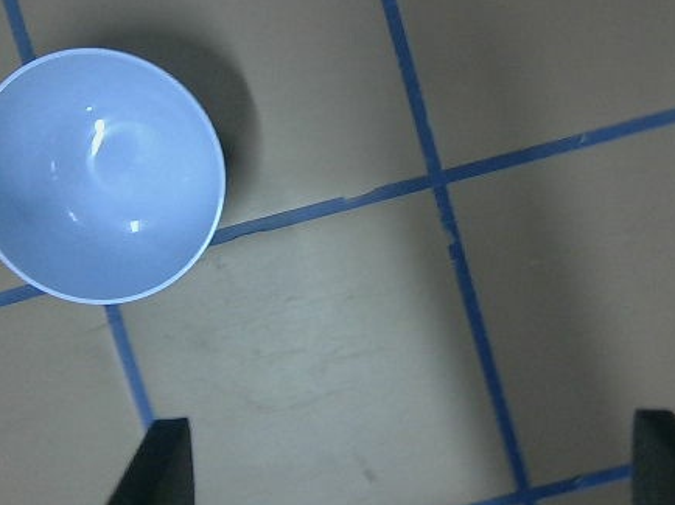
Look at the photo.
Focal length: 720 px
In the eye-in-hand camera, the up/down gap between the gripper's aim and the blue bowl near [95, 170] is 23 millimetres up.
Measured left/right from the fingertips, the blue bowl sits 184 millimetres left.
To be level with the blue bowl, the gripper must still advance 321 millimetres.
